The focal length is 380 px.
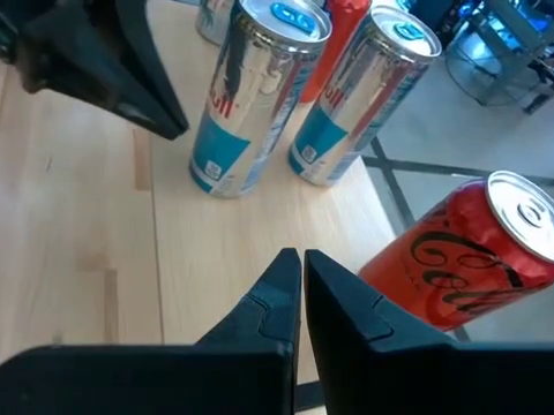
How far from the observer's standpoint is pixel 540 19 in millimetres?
2748

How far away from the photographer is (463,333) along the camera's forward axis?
1.558 meters

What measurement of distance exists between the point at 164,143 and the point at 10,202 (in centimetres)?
19.6

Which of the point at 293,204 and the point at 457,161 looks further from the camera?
the point at 457,161

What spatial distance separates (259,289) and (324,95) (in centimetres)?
22.1

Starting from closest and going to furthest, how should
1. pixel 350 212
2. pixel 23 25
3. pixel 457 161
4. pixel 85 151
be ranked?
pixel 23 25, pixel 350 212, pixel 85 151, pixel 457 161

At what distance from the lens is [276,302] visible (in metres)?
0.072

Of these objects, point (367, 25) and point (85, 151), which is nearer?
point (367, 25)

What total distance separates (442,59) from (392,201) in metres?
1.928

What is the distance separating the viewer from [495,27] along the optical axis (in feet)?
9.912

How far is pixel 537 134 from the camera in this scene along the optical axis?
293.7 cm

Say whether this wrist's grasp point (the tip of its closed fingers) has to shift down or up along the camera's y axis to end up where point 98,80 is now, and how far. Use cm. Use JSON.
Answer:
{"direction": "up", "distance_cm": 7.9}

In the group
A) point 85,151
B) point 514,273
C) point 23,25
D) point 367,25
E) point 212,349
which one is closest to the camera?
point 212,349

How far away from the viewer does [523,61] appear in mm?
2757

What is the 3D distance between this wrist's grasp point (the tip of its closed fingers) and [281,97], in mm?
128

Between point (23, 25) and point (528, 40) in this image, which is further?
point (528, 40)

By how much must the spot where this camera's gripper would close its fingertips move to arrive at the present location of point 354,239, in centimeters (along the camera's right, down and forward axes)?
(5.2, 0.8, 19.3)

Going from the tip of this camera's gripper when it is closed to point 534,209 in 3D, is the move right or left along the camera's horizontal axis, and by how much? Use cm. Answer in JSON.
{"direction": "right", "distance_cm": 12.2}

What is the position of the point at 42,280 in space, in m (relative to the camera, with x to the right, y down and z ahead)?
(-0.213, 0.066, 0.338)

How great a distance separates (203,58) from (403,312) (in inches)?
13.87

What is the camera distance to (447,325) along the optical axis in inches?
8.80

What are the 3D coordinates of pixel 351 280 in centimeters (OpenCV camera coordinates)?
(1.6, 1.6, 8.3)

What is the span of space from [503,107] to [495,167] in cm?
88.3

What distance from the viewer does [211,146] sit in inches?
9.54

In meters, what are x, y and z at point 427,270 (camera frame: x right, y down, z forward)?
(0.083, 0.035, 0.207)

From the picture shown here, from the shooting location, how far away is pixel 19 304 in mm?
320

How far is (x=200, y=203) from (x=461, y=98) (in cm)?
304.7
